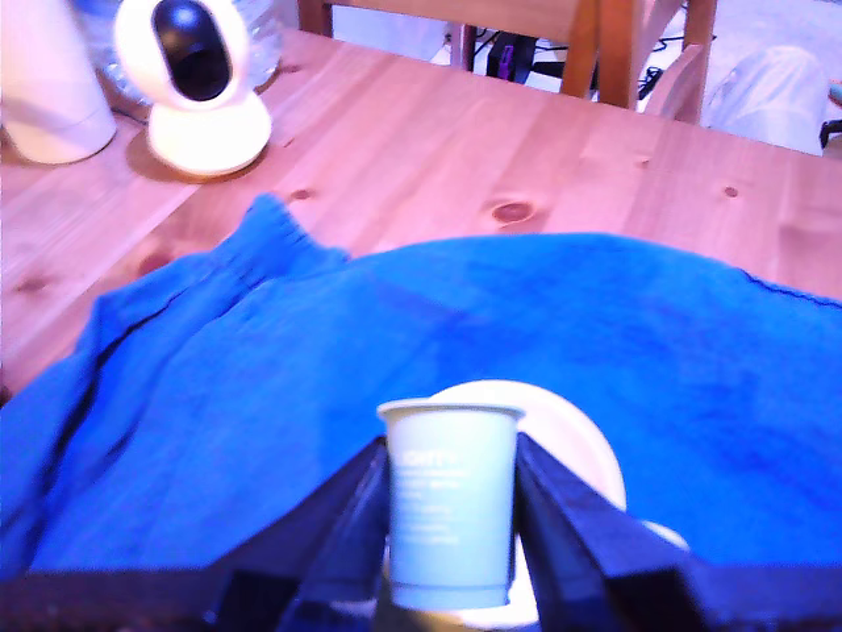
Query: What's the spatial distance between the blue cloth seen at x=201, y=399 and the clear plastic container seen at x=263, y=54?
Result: 33.0 centimeters
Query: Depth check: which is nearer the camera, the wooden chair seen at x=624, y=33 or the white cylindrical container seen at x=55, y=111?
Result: the white cylindrical container
